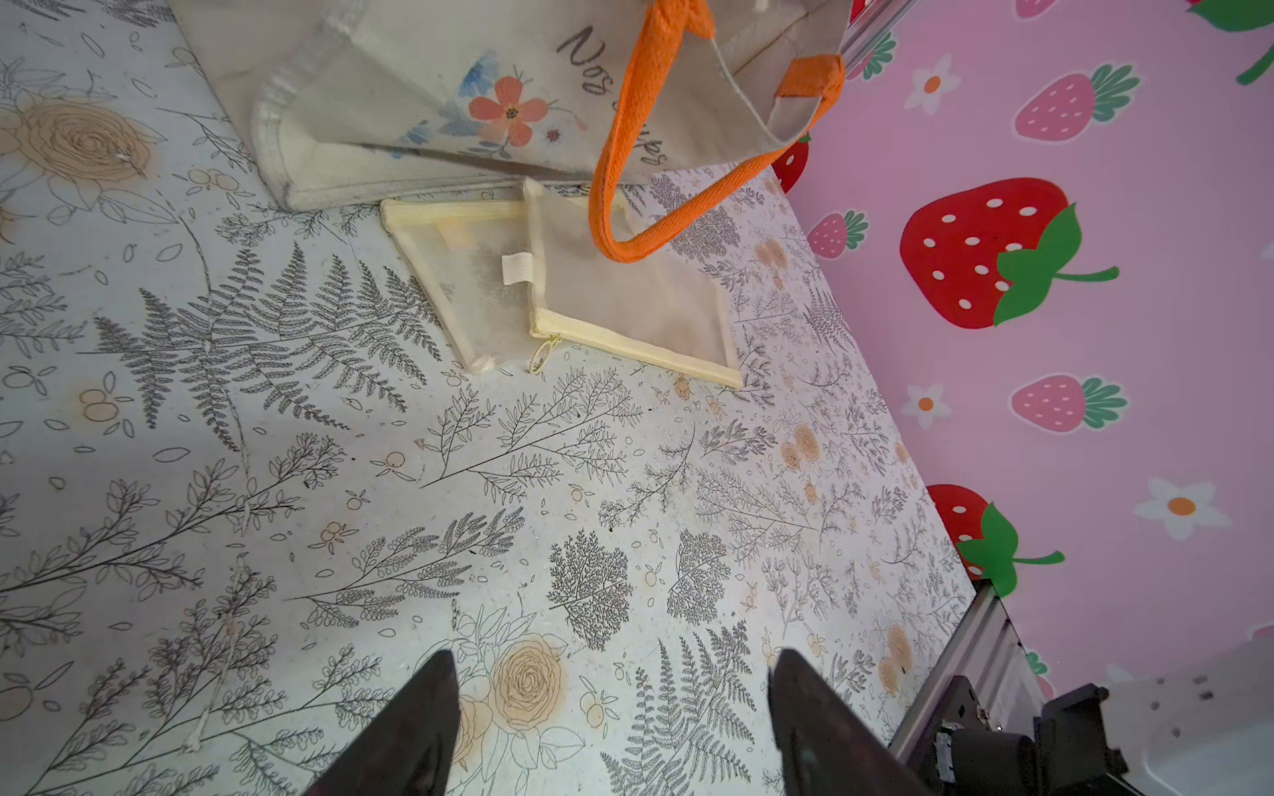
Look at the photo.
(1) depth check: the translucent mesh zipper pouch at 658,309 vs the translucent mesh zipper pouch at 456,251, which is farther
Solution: The translucent mesh zipper pouch at 658,309
